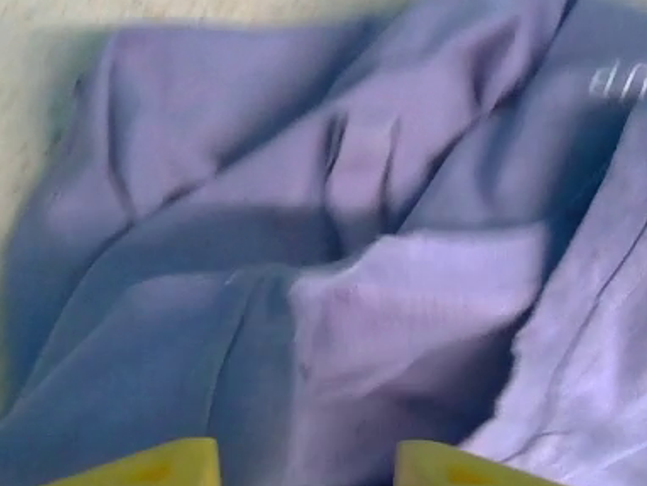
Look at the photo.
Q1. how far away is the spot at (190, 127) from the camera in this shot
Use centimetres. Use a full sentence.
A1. The range from the camera to the spot at (190, 127) is 22.6 cm.

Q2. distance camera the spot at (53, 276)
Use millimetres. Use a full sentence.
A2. Along the camera's viewing axis, the spot at (53, 276) is 194 mm out.

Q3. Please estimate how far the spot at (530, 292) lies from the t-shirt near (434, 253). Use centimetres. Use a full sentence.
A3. The segment joining the spot at (530, 292) and the t-shirt near (434, 253) has a length of 3.4 cm.

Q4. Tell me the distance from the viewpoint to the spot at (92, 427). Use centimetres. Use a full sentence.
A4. Seen from the camera, the spot at (92, 427) lies at a depth of 14.2 cm.

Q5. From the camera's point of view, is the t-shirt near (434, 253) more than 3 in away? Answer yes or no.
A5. yes

